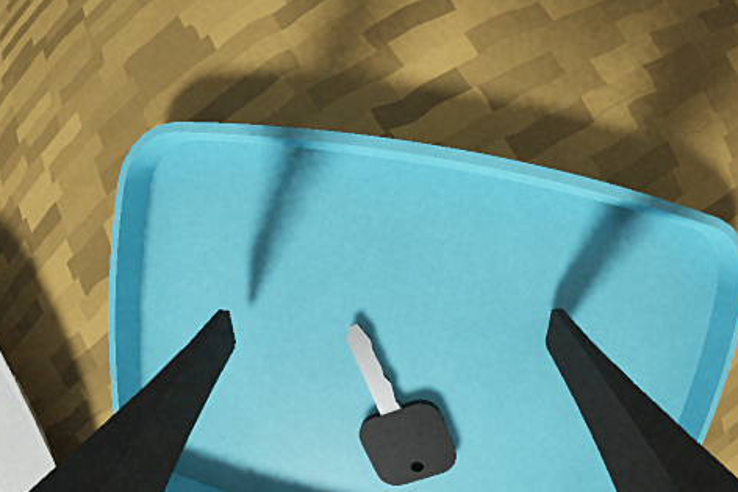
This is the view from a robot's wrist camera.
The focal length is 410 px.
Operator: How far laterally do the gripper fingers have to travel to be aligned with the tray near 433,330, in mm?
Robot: 12 millimetres to the right
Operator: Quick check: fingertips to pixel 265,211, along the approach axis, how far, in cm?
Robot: Around 1.8 centimetres
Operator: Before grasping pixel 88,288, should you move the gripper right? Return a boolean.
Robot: False
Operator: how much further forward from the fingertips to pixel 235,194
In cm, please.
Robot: Around 2.0 centimetres
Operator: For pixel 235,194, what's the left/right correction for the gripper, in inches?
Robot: 1.8 inches to the left
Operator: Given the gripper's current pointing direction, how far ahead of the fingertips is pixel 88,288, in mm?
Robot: Around 20 millimetres
